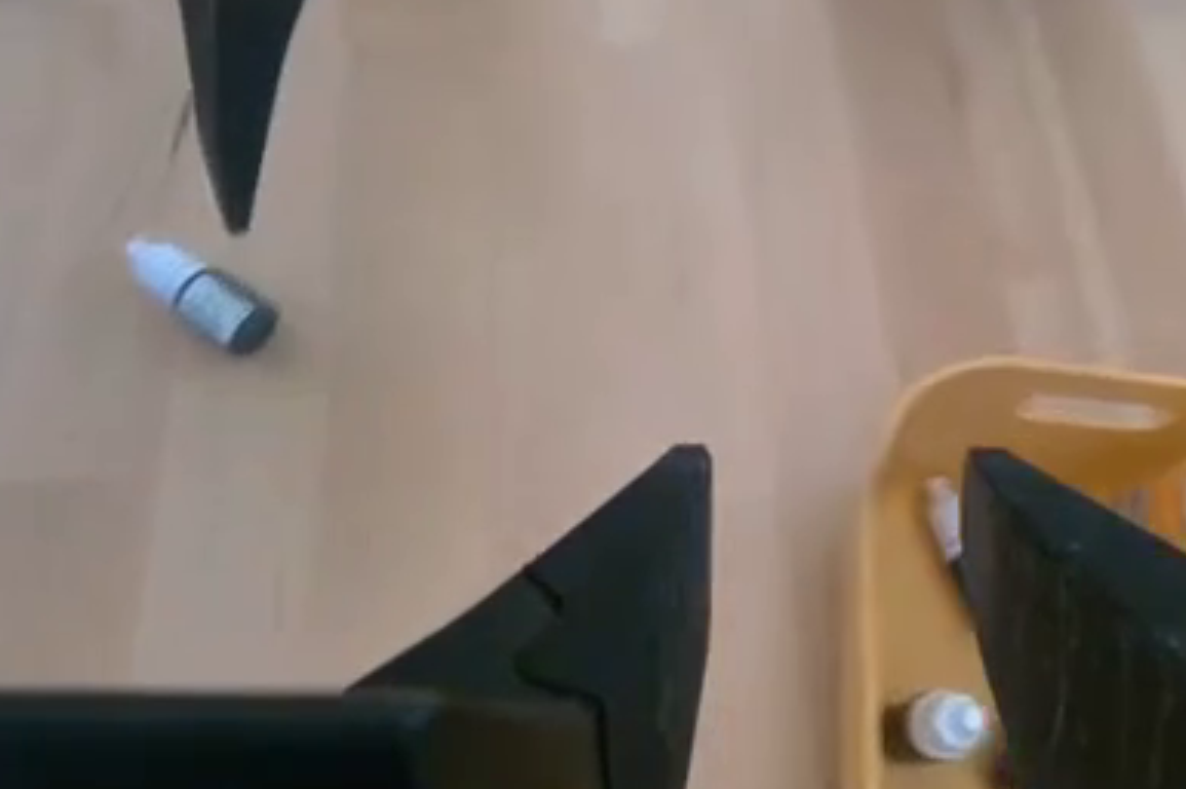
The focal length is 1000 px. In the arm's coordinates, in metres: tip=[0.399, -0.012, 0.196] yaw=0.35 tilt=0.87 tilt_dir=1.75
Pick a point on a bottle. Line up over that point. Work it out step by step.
Bottle: at (220, 306)
Spot straight below the gripper: (635, 737)
Offset right in the picture ≈ -0.130 m
Offset up in the picture ≈ 0.113 m
Picture right, in the arm's axes = (cos(yaw), sin(yaw)) = (cos(0.35), sin(0.35)) = (0.939, 0.343)
Picture up, in the arm's axes = (-sin(yaw), cos(yaw)) = (-0.343, 0.939)
Move = offset right * picture right + offset up * picture up = -0.130 * (0.939, 0.343) + 0.113 * (-0.343, 0.939) = (-0.161, 0.062) m
New position = tip + move = (0.399, -0.012) + (-0.161, 0.062) = (0.238, 0.050) m
Distance to move = sqrt((-0.161)^2 + 0.062^2) = 0.173 m
Lined up already (within 0.02 m)? 0.173 >= 0.02, so no
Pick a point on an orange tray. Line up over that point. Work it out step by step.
Orange tray: at (1101, 426)
Spot straight below the gripper: (635, 737)
Offset right in the picture ≈ 0.128 m
Offset up in the picture ≈ 0.082 m
Picture right, in the arm's axes = (cos(yaw), sin(yaw)) = (cos(0.35), sin(0.35)) = (0.939, 0.343)
Picture up, in the arm's axes = (-sin(yaw), cos(yaw)) = (-0.343, 0.939)
Move = offset right * picture right + offset up * picture up = 0.128 * (0.939, 0.343) + 0.082 * (-0.343, 0.939) = (0.092, 0.121) m
New position = tip + move = (0.399, -0.012) + (0.092, 0.121) = (0.491, 0.109) m
Distance to move = sqrt(0.092^2 + 0.121^2) = 0.152 m
Lined up already (within 0.02 m)? 0.152 >= 0.02, so no
